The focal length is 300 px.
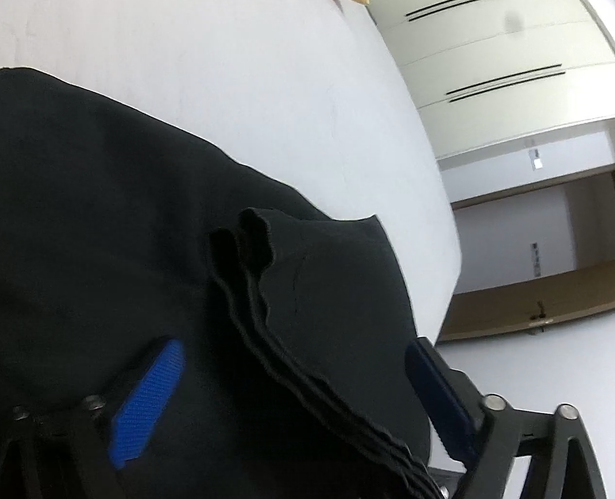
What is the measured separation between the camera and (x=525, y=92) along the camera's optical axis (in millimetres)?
1650

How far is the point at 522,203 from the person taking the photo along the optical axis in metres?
2.203

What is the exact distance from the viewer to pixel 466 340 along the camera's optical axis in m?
1.716

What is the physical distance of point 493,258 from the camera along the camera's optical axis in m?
2.489

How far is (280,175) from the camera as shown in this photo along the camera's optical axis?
27.8cm

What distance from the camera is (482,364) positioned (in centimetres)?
149.0

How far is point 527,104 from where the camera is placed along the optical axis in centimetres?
168.5

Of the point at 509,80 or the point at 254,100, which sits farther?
the point at 509,80

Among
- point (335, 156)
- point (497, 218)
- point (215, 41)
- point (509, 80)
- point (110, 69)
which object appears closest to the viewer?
point (110, 69)

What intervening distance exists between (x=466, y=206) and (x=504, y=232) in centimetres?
46.3

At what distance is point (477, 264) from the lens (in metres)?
2.577

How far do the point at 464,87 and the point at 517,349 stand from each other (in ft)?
6.466

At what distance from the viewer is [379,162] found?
57.7cm

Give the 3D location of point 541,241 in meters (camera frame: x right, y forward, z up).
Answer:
(2.256, 2.218, 0.097)

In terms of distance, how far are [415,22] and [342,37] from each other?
1929 mm

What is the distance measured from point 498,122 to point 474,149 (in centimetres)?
32.8

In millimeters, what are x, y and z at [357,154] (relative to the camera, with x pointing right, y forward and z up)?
(83, 476, 159)

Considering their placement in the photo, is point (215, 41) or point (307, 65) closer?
point (215, 41)

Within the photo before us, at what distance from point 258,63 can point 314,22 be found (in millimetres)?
352

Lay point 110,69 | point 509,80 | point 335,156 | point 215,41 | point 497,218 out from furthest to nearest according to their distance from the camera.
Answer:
point 497,218, point 509,80, point 335,156, point 215,41, point 110,69

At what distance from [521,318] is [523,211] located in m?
1.258

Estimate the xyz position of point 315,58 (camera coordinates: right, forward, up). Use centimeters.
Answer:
(1.8, 44.7, 33.6)

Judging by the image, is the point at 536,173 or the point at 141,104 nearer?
the point at 141,104
